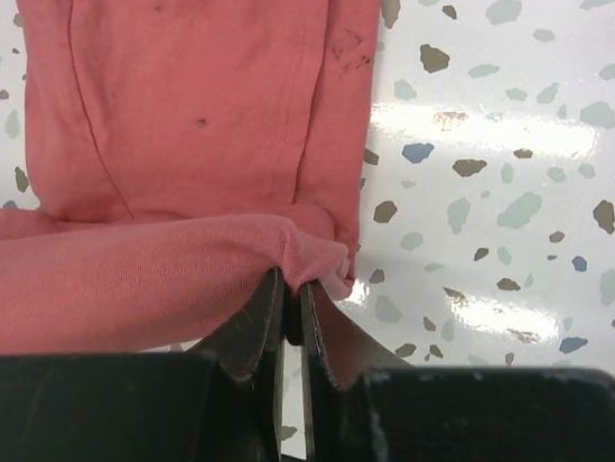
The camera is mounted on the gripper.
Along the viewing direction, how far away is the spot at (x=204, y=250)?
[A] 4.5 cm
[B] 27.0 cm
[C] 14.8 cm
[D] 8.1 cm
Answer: C
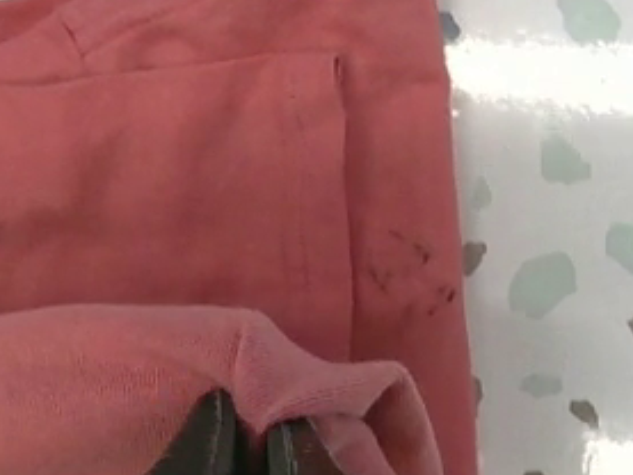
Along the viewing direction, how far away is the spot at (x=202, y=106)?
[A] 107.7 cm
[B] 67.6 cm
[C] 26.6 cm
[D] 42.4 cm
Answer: C
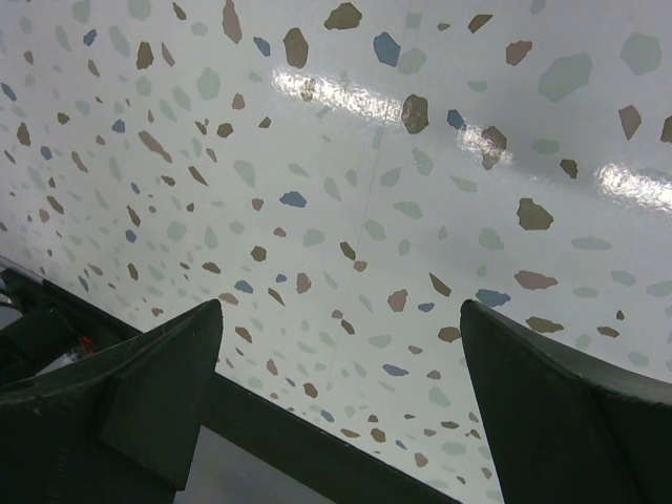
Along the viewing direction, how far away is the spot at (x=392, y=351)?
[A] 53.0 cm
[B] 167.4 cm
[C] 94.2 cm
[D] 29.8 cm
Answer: D
